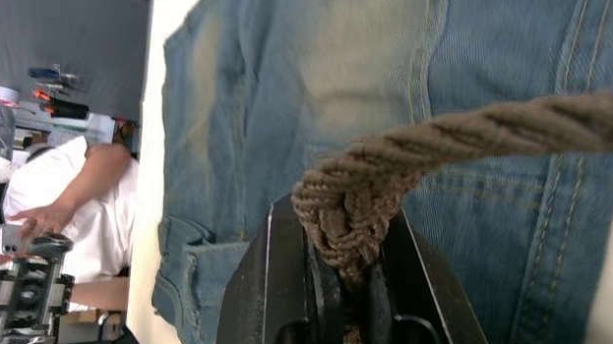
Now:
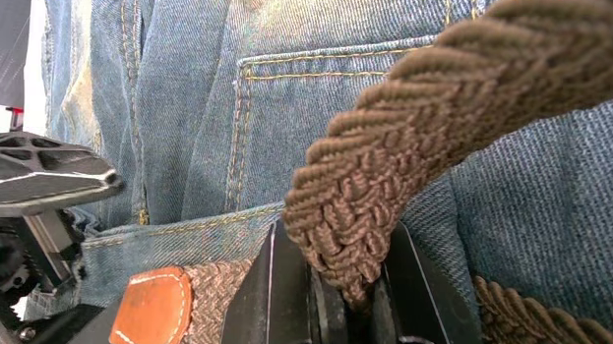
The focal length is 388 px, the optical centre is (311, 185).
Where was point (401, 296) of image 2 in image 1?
on the gripper
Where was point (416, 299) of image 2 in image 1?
on the gripper
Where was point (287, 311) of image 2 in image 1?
on the gripper
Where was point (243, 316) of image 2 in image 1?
on the gripper
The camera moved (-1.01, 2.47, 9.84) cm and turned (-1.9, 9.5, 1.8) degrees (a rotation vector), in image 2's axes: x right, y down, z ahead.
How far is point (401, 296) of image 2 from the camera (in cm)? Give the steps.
Same point in image 1: it moves with the camera, so can't triangulate
Depth by eye ~ 6.2 cm
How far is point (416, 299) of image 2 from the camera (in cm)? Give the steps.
Same point in image 1: it moves with the camera, so can't triangulate
Depth by eye ~ 6.2 cm
